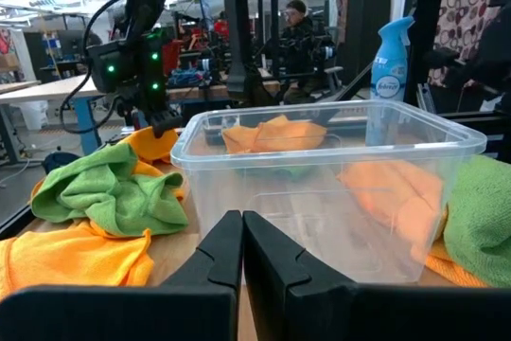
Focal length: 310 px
If this photo were rotated 180 degrees, would the orange towel at (439, 263) end up right of centre?
Answer:
no
If the orange towel at (439, 263) swapped spots with whatever lies at the centre of the frame, would the orange towel at (439, 263) head right or left?
Answer:
left
